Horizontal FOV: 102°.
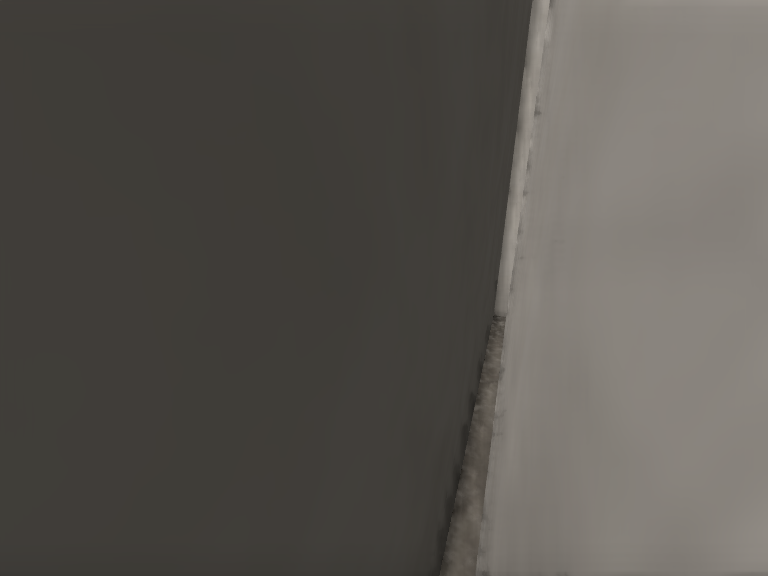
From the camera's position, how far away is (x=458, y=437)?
962mm

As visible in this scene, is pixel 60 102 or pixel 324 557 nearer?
pixel 60 102

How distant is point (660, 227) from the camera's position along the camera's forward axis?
4.3 cm

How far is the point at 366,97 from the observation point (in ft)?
0.546

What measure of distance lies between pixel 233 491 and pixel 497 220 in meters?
1.496

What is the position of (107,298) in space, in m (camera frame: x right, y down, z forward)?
(-0.062, 0.002, 0.070)

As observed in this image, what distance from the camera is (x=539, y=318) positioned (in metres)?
0.171

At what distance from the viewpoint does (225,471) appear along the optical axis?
10.8 centimetres

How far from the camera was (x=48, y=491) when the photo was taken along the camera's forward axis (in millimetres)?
64

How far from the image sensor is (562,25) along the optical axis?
320 millimetres

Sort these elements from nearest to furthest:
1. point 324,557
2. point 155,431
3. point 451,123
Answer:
1. point 155,431
2. point 324,557
3. point 451,123

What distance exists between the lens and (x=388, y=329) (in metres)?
0.245

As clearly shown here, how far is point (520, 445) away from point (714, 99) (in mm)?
188

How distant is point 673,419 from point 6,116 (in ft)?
0.348

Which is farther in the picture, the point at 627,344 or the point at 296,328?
the point at 296,328

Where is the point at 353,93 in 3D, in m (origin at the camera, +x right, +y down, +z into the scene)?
(-0.015, -0.096, 0.154)

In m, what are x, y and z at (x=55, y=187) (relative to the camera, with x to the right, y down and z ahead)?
(-0.063, -0.019, 0.060)

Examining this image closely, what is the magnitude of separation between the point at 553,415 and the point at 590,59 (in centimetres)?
13.0

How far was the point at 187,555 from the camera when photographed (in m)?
0.098

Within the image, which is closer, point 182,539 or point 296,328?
point 182,539

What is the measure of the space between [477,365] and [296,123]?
4.703 ft

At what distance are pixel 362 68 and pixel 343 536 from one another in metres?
0.286

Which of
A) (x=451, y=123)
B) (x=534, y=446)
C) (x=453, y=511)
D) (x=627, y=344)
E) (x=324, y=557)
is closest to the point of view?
(x=627, y=344)
